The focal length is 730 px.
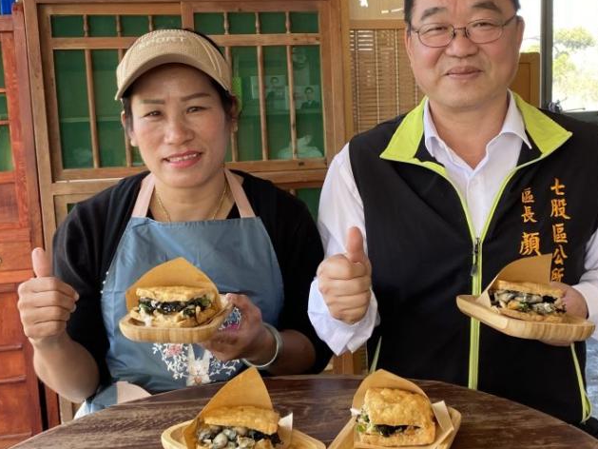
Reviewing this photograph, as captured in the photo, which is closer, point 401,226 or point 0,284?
point 401,226

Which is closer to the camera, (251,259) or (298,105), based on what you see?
(251,259)

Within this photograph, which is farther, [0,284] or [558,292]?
[0,284]

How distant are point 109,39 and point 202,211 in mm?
1594

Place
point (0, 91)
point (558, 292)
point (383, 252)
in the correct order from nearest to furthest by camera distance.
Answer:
1. point (558, 292)
2. point (383, 252)
3. point (0, 91)

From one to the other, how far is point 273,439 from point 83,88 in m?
2.47

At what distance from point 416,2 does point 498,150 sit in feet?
1.43

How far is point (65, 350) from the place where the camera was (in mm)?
1803

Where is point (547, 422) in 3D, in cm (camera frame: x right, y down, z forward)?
(50, 40, 144)

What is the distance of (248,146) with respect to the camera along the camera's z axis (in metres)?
3.58

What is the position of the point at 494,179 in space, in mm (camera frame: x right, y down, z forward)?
(511, -118, 1868)

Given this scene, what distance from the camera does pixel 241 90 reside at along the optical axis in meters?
3.51

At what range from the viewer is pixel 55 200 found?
3.31 m

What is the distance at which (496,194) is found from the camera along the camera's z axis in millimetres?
1827

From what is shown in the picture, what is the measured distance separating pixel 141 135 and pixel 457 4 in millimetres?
856

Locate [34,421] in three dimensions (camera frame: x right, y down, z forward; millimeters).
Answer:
(-1241, 929, 3471)

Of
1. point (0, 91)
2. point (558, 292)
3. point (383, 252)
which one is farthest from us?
point (0, 91)

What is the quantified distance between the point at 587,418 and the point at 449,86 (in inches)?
36.8

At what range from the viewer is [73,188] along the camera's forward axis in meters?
3.30

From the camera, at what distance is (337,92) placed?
3446mm

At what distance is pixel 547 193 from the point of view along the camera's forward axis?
183 centimetres

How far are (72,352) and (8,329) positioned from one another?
1.73 metres

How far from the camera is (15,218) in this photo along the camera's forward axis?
132 inches
